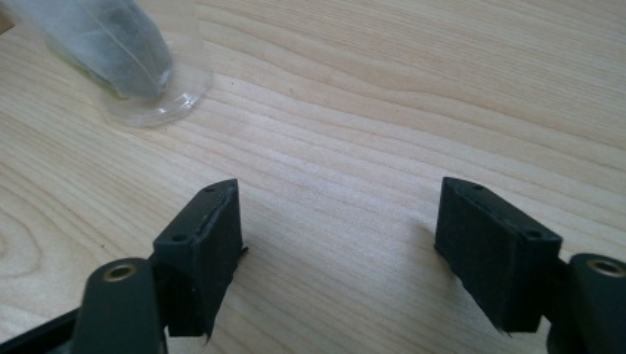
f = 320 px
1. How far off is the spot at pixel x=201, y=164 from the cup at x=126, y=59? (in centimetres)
4.3 centimetres
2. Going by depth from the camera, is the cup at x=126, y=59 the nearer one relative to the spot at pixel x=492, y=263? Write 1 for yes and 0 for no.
0
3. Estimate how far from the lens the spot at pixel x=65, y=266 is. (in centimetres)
10.2 centimetres
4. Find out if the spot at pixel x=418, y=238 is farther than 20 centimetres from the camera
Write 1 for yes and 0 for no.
0
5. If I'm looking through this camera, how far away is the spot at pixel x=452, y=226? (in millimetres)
83 millimetres
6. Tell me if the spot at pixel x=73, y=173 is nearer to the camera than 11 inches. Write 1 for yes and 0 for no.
1
